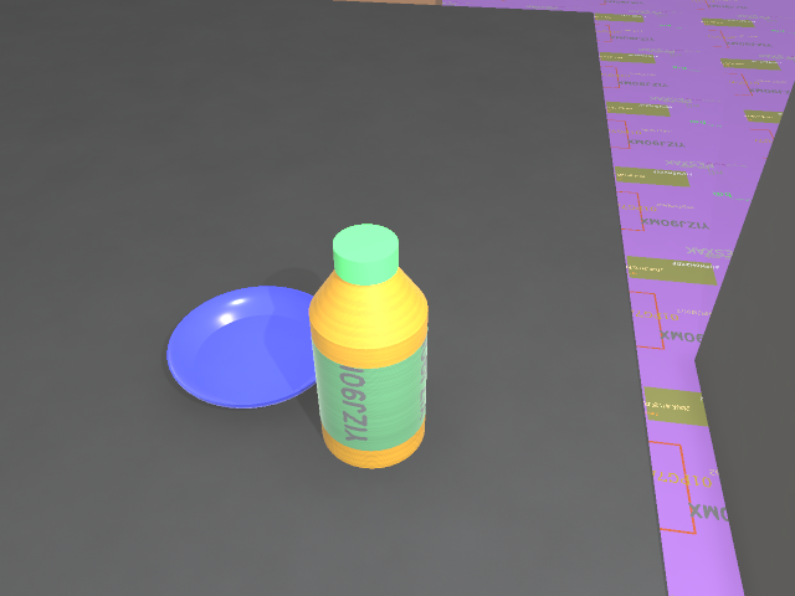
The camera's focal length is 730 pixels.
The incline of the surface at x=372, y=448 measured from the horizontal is 89°.
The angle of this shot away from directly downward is 50°.
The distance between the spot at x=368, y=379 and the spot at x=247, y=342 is 0.14 meters.
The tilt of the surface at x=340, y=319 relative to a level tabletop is 57°.
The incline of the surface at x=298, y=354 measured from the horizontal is 0°.
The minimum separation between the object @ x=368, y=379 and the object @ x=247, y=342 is 0.01 meters.
